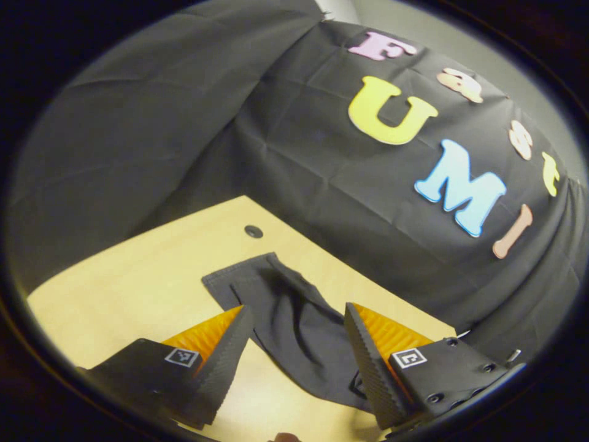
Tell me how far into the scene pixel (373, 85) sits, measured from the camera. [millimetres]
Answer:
approx. 604 millimetres
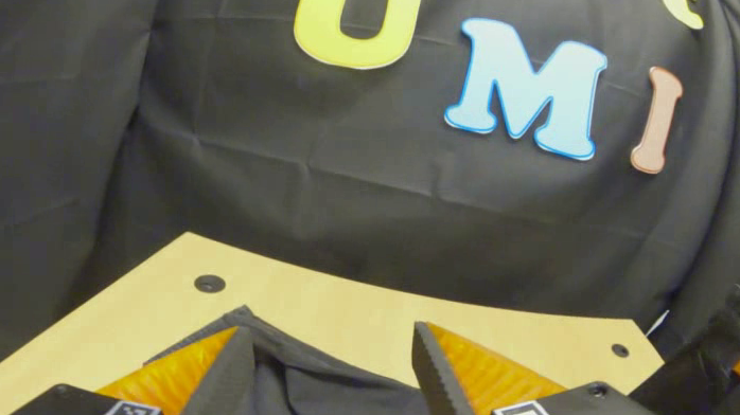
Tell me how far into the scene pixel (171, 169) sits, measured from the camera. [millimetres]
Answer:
approx. 963 millimetres
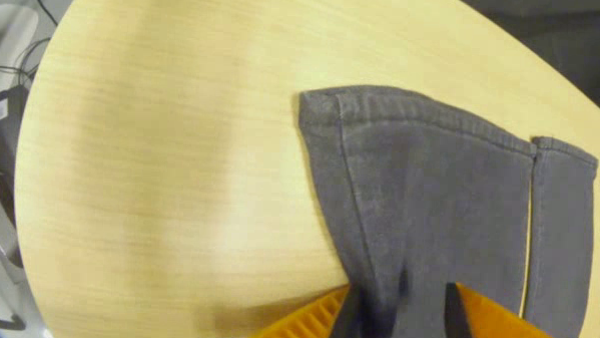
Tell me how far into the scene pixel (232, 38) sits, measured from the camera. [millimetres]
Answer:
approx. 149 millimetres
